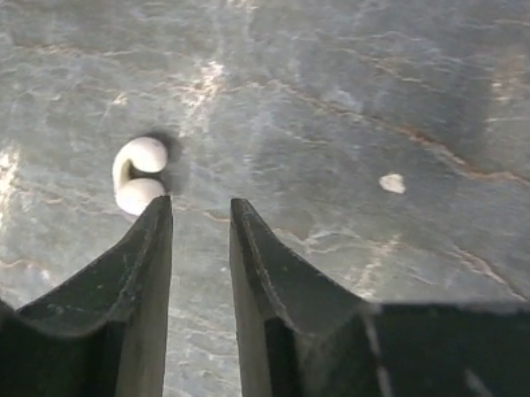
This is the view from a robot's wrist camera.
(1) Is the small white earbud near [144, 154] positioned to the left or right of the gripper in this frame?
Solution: Left.
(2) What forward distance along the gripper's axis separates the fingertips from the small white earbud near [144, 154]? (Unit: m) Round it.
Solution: Approximately 0.03 m.
